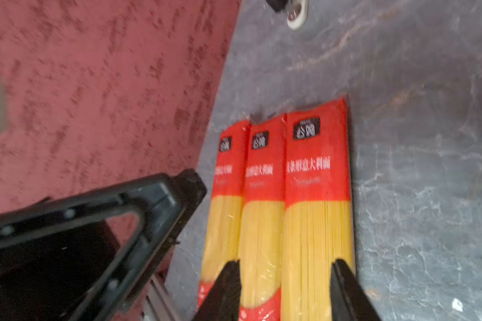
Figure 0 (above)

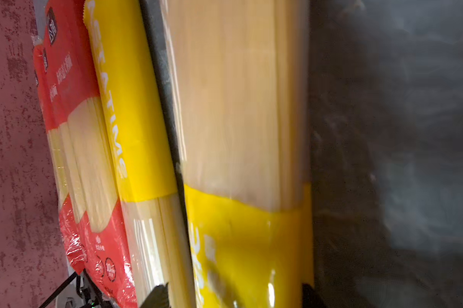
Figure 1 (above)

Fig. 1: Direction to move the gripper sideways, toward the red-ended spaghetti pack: left.
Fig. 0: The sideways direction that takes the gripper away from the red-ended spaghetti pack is left.
